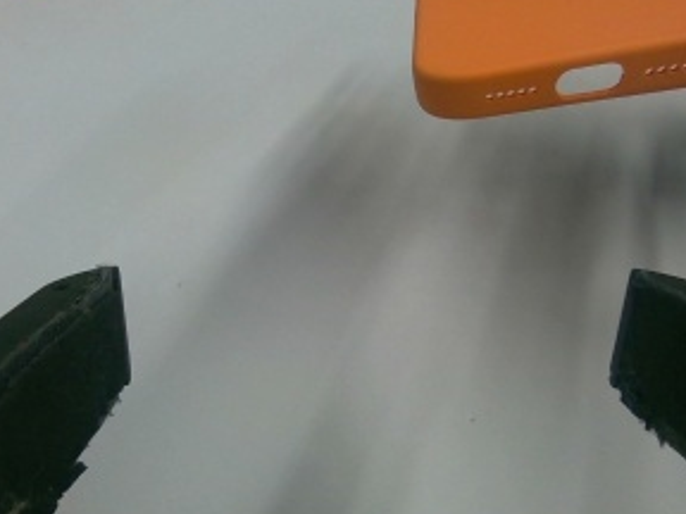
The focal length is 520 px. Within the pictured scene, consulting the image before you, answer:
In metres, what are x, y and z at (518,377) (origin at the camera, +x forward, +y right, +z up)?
(0.204, 0.068, -0.047)

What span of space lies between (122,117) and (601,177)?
26.7 cm

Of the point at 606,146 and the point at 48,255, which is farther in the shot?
the point at 606,146

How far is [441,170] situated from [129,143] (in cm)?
16.3

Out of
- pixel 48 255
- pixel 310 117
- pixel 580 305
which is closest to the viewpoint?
pixel 48 255

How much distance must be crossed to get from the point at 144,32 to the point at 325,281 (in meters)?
0.22

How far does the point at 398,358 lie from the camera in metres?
0.20

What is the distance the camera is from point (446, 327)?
0.701 ft

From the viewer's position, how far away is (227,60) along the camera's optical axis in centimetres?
31.8

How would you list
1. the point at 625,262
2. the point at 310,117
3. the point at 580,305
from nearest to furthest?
1. the point at 580,305
2. the point at 625,262
3. the point at 310,117

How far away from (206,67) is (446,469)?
10.19 inches

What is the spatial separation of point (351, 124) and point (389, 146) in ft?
0.09

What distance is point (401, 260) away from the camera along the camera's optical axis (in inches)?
9.20

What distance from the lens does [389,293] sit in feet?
0.72

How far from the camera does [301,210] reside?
24.4 centimetres

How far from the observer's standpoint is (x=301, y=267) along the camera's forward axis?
222mm

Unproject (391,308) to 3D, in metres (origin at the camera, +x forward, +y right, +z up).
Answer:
(0.215, 0.020, -0.021)

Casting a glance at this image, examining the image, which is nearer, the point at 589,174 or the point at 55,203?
the point at 55,203

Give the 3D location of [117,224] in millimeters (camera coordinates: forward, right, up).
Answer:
(221, -98, 14)

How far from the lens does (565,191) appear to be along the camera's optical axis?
0.935 ft

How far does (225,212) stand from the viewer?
0.24 m

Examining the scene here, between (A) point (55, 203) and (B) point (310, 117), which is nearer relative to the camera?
(A) point (55, 203)

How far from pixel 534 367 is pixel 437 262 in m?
0.06
